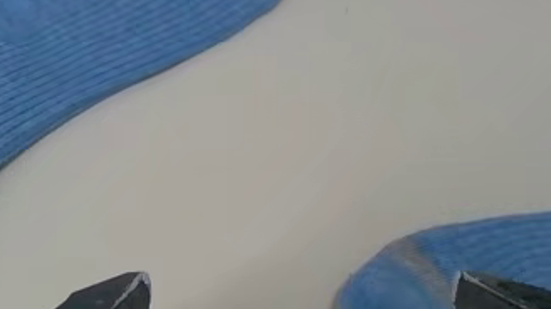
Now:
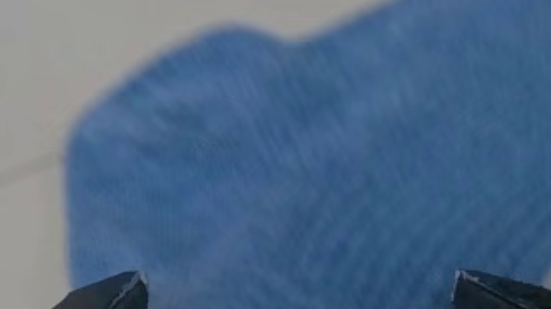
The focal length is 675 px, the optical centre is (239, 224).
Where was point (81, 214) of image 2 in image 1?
out of view
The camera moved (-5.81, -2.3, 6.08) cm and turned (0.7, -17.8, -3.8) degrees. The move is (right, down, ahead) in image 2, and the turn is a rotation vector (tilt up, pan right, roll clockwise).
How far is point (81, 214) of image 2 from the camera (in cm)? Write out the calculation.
Match in image 1: out of view, so can't triangulate
Estimated depth: about 12.6 cm
